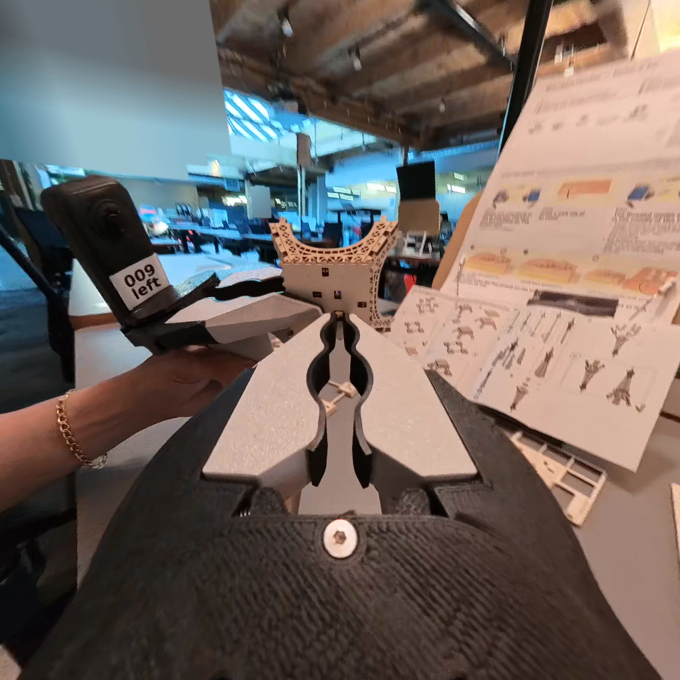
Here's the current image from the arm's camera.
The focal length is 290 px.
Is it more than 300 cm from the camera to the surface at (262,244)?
Yes.
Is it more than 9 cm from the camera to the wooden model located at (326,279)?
Yes.
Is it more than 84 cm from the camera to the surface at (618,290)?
No.
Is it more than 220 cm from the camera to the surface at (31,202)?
Yes.
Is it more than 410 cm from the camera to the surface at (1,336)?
No.
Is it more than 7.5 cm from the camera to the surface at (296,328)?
Yes.
